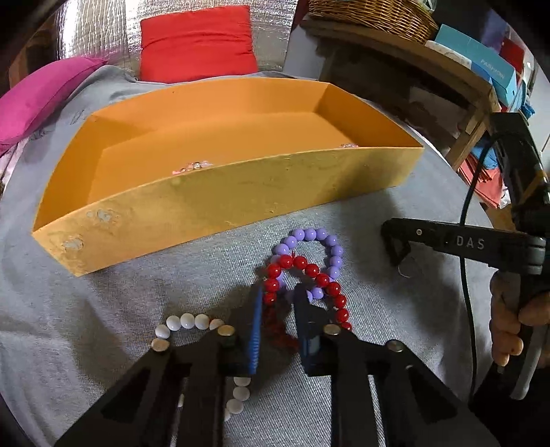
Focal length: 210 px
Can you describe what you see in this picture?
An open orange box and several strings of beads lie on a grey surface, with a black gripper in front and a hand holding a black device on the right.
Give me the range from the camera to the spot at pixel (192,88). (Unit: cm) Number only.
20.5
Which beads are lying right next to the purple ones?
The red beads
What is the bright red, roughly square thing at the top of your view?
A cushion
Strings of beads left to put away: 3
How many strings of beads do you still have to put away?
3 strings
